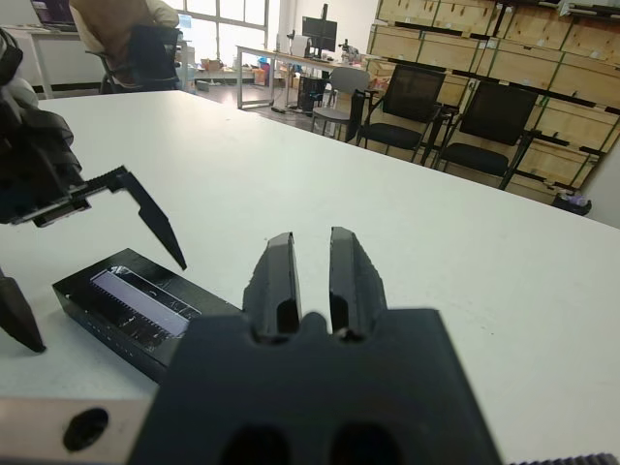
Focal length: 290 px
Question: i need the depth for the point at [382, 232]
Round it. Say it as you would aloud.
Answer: One foot.

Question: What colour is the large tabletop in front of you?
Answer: White

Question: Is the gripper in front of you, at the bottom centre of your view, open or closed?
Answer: Slightly open

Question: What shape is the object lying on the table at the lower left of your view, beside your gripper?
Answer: It is a long, flat rectangular box shape.

